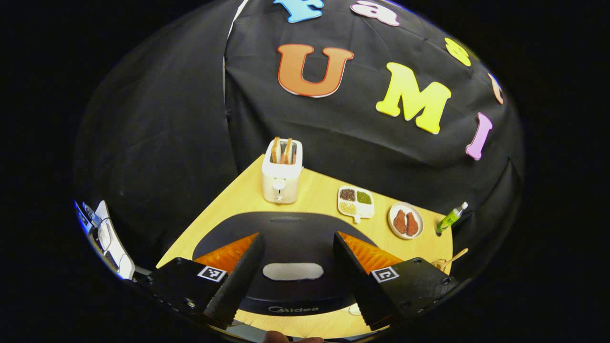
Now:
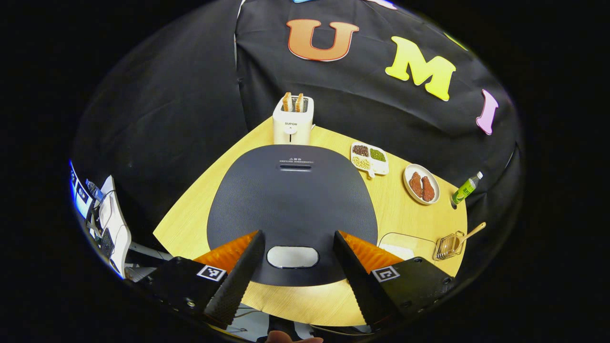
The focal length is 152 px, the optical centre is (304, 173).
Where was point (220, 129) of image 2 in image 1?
[209, 164]
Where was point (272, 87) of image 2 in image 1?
[261, 124]
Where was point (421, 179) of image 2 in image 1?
[405, 216]
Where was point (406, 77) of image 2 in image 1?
[397, 112]
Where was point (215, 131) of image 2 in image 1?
[204, 166]
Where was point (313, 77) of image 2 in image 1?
[303, 115]
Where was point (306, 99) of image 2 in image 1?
[294, 145]
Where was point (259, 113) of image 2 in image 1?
[248, 151]
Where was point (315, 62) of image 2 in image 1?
[305, 98]
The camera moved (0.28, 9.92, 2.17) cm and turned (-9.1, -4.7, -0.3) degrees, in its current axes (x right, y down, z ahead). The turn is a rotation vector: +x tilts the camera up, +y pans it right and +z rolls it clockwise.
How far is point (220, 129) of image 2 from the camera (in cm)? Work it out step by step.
Same point in image 1: (209, 164)
Lens distortion: too large to triangulate
Depth by eye ≈ 71.5 cm
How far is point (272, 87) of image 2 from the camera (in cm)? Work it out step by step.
Same point in image 1: (261, 124)
Lens distortion: too large to triangulate
Depth by eye ≈ 63.2 cm
